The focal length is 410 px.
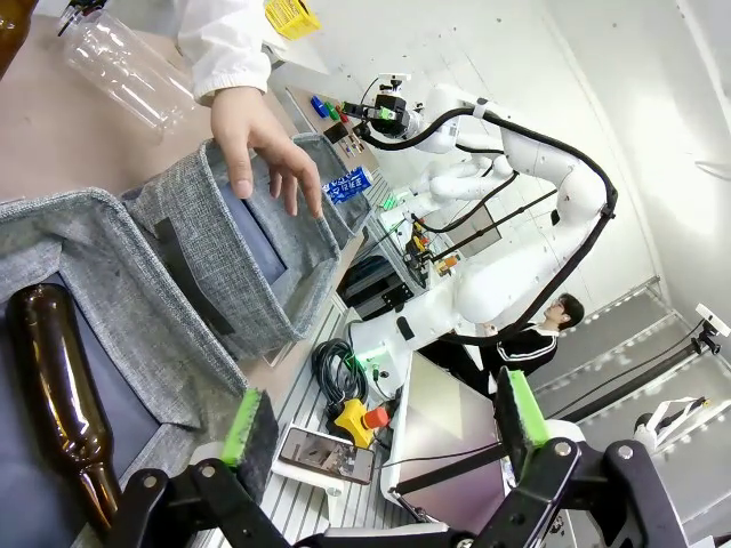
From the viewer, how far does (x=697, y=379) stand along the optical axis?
92.26 inches

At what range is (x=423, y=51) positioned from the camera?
296.7cm

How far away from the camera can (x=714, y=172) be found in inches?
66.88

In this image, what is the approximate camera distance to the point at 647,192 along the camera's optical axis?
2846 millimetres

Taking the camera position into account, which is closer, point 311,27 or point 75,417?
point 75,417

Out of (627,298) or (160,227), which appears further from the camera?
(627,298)

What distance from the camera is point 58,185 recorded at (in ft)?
1.003

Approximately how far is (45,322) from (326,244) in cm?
47.2

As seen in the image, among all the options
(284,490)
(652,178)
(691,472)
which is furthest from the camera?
(652,178)

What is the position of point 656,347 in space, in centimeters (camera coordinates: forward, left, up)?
(281.8, -241.5, -56.0)

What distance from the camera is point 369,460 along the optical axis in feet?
2.056

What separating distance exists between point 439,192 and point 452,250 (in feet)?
2.790

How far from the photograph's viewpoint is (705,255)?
7.422 ft

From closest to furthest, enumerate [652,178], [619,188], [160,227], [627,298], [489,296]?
1. [160,227]
2. [489,296]
3. [652,178]
4. [619,188]
5. [627,298]

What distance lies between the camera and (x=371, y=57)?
3.056 metres

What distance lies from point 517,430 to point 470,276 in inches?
31.01

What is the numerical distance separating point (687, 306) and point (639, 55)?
2.362 metres

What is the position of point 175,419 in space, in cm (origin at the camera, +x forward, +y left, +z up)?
(30.4, 15.7, -11.5)

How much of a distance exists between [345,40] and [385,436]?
316.3 cm

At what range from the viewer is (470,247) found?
3.065m

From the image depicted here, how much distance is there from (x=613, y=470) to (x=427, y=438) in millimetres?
949

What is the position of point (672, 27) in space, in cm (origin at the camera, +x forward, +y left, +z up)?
(134.5, -151.5, 124.8)

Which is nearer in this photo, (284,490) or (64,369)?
(64,369)
